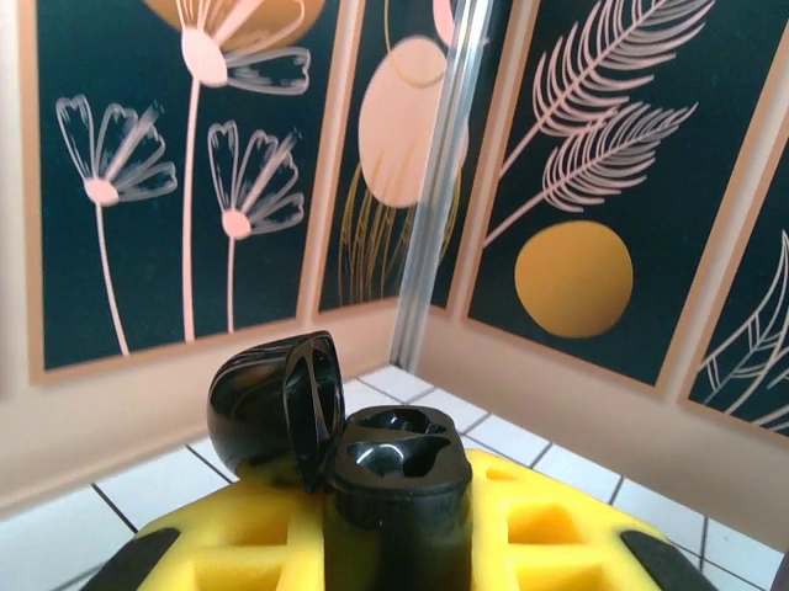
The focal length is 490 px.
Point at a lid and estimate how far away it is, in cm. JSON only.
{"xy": [275, 397], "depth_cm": 6.9}
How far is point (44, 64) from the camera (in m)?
0.368
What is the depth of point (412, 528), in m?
0.060
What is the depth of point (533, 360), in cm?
79.1
